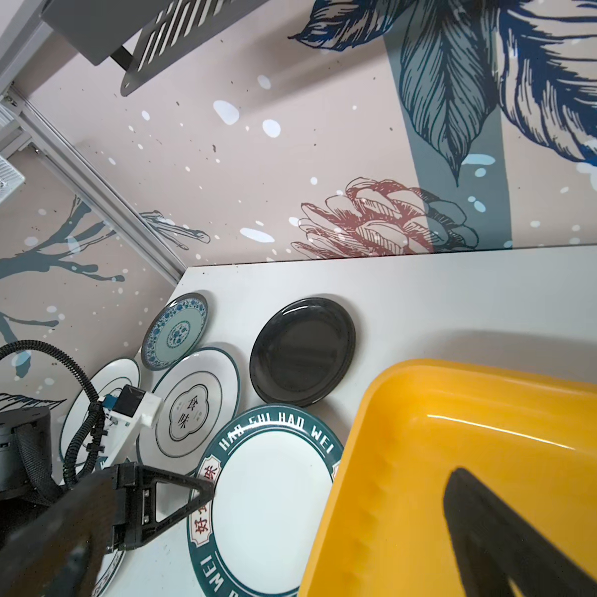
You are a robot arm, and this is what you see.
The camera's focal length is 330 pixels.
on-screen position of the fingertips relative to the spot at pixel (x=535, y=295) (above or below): below
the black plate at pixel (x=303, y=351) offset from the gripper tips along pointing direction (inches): 12.0
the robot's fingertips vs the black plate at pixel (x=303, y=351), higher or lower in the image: lower
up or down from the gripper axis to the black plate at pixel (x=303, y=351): down
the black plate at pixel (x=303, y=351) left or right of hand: right
